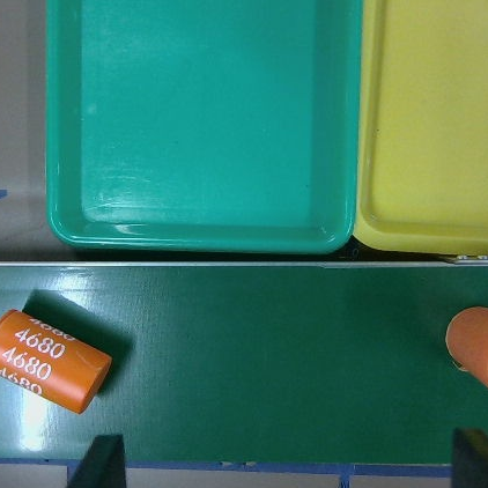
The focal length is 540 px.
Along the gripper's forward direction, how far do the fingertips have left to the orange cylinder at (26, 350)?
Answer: roughly 216 mm
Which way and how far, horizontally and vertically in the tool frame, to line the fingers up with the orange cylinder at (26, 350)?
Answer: left 167 mm and down 38 mm
